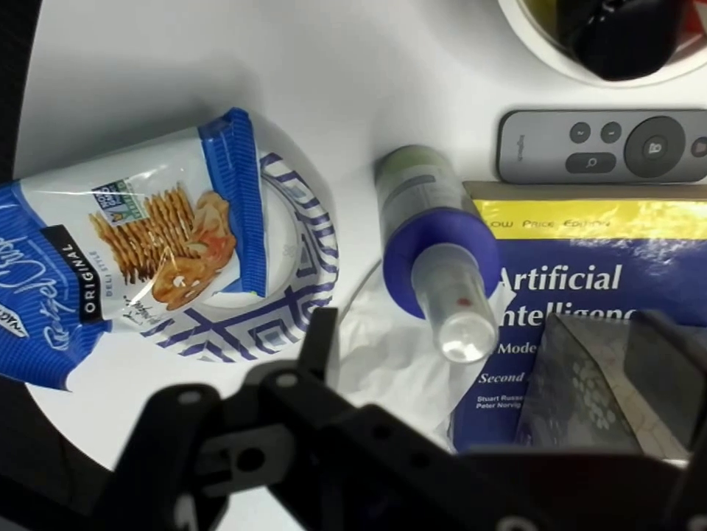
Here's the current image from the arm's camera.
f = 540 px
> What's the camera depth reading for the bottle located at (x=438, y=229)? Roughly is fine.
About 8 inches.
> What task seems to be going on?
A robot gripper seems to be hovering over a cluttered table, perhaps about to pick something up.
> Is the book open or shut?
Shut
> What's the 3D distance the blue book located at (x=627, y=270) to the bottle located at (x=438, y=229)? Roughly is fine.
About 7 inches.
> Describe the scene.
A white table is seen from above with a blue and white snack bag resting on a patterned plate, a clear bottle with a purple ring, and a grey remote. A blue and yellow book lies on the right with a box-like item on top of it, and part of a white container shows in the top corner. A black gripper fills the bottom of the view.
